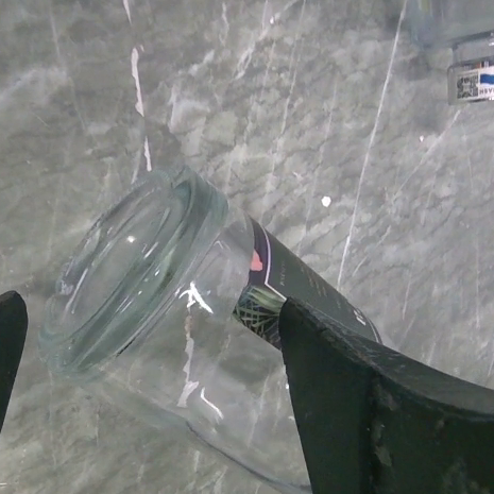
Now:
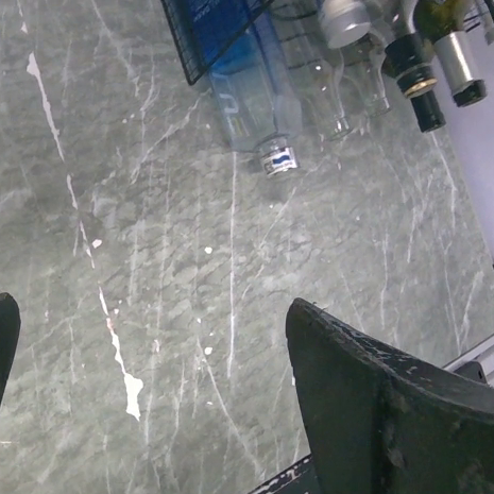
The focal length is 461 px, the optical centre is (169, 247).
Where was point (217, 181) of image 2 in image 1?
[361, 88]
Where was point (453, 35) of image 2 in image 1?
out of view
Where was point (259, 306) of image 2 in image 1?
[371, 286]
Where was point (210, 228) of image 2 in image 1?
[336, 167]
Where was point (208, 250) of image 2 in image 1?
[326, 201]
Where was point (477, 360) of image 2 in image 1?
out of view
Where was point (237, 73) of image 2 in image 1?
out of view
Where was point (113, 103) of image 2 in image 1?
out of view
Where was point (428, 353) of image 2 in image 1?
out of view
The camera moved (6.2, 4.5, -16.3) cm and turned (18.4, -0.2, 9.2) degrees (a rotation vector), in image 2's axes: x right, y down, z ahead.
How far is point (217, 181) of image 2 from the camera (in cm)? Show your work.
Match in image 1: (361, 88)
Lens distortion: small
Without the rotation = (361, 88) rotated by (-18.4, 0.2, -9.2) degrees = (336, 215)
Shift in x = 336 − 217 = 119 px
Pixels from centre = 336 − 169 = 167 px
Depth = (focal length × move right − pixels from centre × move ahead) ÷ shift = (461 × 6.2 − 167 × (-16.3)) ÷ 119 = (2858.2 − (-2722.1)) ÷ 119 = 5580.3 ÷ 119 = 46.9 cm
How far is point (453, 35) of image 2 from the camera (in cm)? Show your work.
Match in image 1: out of view, so can't triangulate
Estimated depth ≈ 44.9 cm
